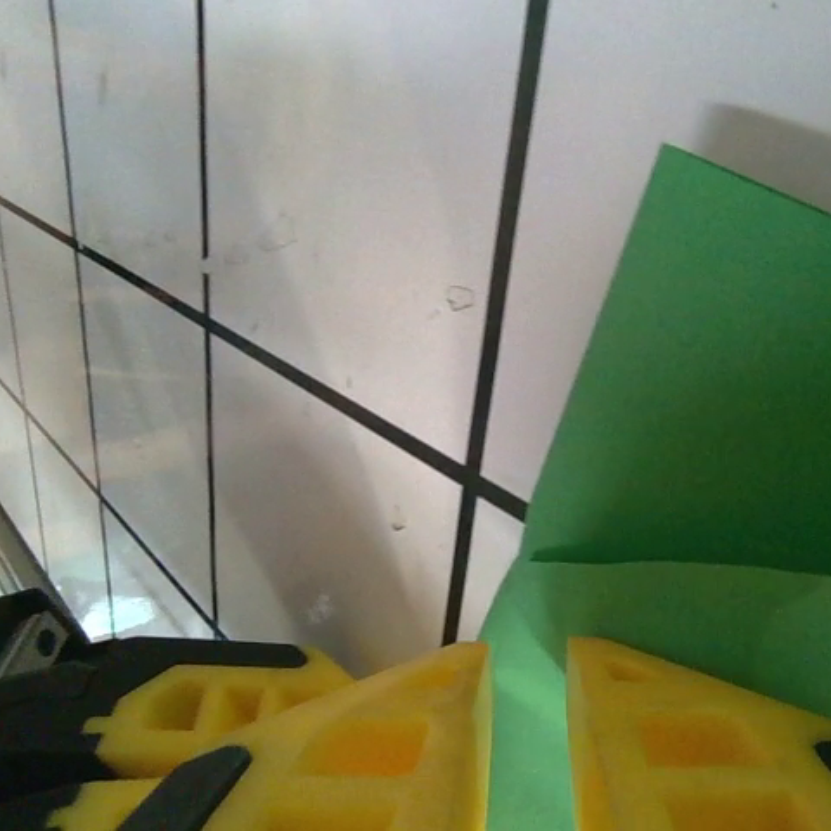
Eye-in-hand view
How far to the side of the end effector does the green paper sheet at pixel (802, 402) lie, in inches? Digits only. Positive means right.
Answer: 1.2
